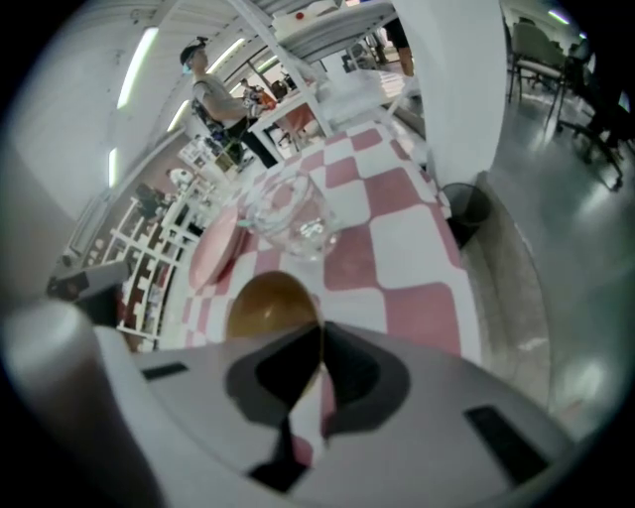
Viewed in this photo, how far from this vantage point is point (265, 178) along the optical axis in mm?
420

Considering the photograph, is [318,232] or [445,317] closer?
[445,317]

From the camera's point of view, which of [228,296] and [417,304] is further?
[228,296]

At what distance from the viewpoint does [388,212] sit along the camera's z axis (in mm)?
170

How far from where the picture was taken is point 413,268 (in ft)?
0.43

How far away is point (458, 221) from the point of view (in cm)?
67.4

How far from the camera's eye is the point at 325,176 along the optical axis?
269 mm

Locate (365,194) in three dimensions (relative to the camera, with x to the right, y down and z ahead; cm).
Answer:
(6.3, -7.6, 20.1)

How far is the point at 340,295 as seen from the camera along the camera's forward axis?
15.6cm

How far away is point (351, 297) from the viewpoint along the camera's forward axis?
0.490 ft

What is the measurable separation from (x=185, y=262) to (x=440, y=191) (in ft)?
14.19

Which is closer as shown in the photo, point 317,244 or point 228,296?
point 317,244

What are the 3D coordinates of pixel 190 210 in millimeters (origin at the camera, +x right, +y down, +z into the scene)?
(-1891, -544, 1714)

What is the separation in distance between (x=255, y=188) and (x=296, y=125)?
2005 mm

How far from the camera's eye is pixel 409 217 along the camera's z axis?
0.15m

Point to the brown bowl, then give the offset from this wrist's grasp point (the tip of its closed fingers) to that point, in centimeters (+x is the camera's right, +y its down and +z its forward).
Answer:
[270,307], offset (-4.5, 0.7, 3.5)

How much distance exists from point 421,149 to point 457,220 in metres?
0.52

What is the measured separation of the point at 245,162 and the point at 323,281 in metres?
4.26
